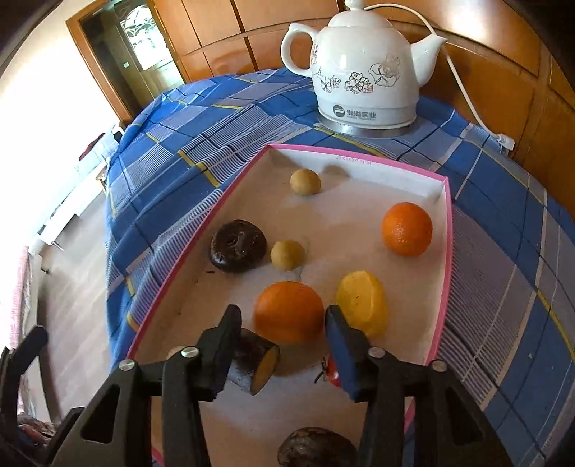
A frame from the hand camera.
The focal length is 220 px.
the spot at pixel (317,199) depth: 200mm
the spot at pixel (314,139) depth: 258mm
est. distance the spot at pixel (240,433) to the spot at pixel (269,278): 122mm
foreground pick, the spot at pixel (140,101) vs the spot at pixel (269,278): the spot at pixel (269,278)
farthest of the spot at pixel (118,331) and the spot at pixel (240,433): the spot at pixel (118,331)
